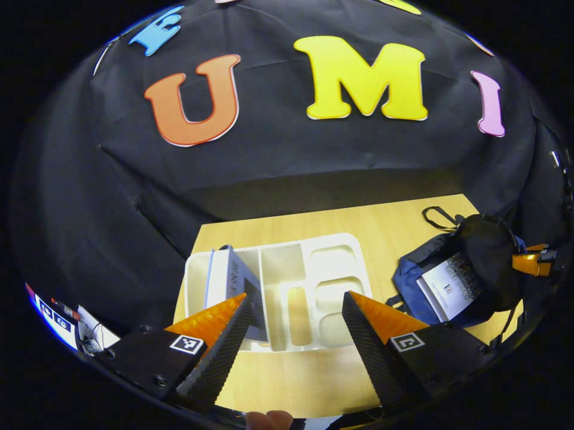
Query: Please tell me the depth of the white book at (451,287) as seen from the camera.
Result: Its depth is about 27.6 cm.
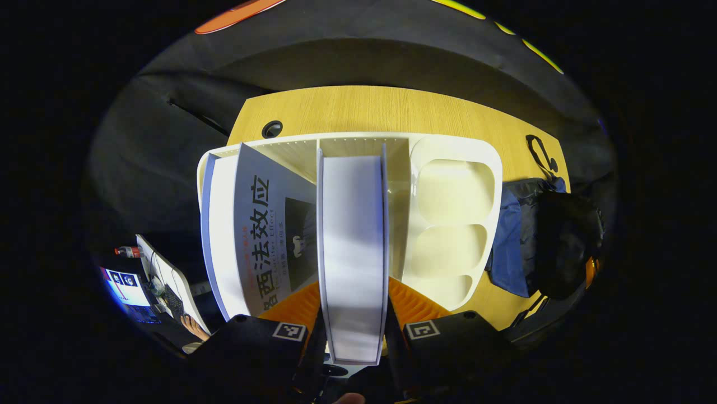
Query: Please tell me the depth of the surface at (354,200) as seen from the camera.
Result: Its depth is about 10.0 cm.
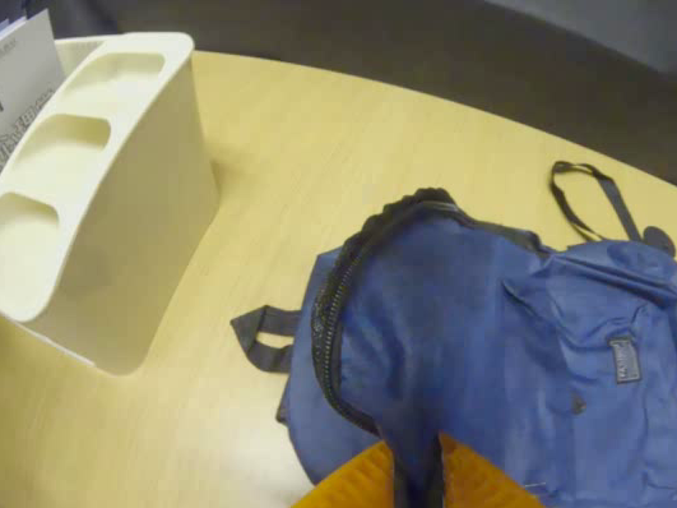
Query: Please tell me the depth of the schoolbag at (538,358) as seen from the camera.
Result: Its depth is about 29.2 cm.
